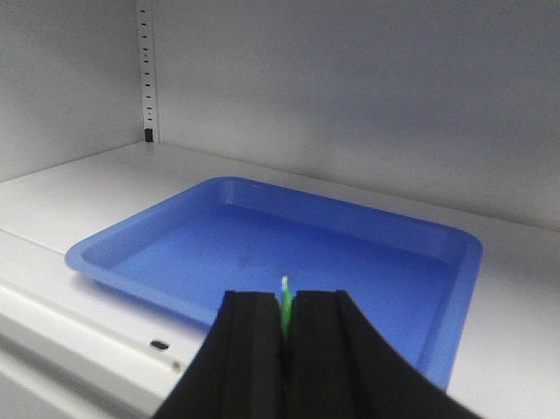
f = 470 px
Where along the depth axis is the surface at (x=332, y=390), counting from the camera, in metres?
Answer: Estimated at 0.081 metres.
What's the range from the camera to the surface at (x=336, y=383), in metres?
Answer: Close to 0.083 metres.
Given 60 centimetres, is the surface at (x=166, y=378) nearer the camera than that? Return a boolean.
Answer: True
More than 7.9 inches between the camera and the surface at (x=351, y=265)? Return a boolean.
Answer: True
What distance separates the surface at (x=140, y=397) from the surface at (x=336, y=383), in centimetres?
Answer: ~28.0 centimetres
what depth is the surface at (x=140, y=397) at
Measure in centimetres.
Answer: That's 32.5 centimetres.
